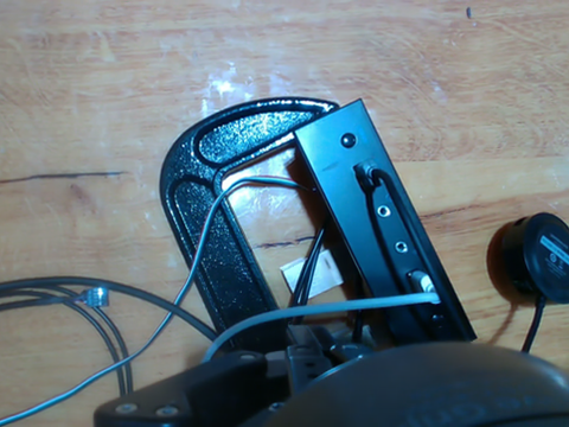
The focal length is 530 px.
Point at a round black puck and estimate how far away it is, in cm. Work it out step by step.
Position in the image: (543, 259)
Endpoints: (532, 216), (553, 301)
Span in pixels = √((553 - 532)² + (301 - 216)²) = 88 px
Physical span ≈ 5.5 cm
Distance from the camera = focal length · physical span / span in pixels = 530 · 5.5 / 88 = 33.1 cm
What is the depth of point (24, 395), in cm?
38.9
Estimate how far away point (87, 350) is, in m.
0.388
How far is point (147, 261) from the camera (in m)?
0.387
